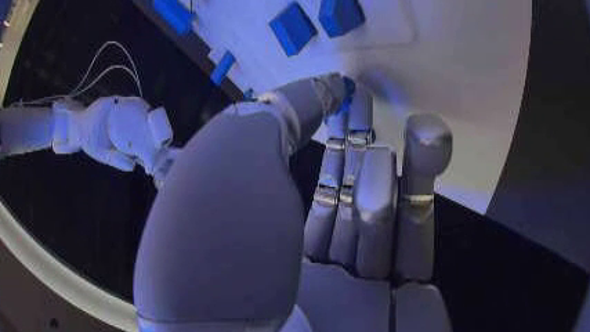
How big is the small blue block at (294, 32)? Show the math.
True size: about 2.1 cm
Opposite edges: (280, 13), (305, 46)
Size in the image = sqrt((305 - 280)^2 + (46 - 13)^2) = 41 px
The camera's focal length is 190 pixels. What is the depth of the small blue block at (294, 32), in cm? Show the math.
Distance = focal length * true size / size in the image = 190 * 2.1 / 41 = 9.7 cm
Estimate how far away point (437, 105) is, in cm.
8.6
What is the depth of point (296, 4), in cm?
9.4
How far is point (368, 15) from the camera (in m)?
0.073
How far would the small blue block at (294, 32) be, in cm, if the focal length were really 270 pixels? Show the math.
Distance = focal length * true size / size in the image = 270 * 2.1 / 41 = 13.8 cm
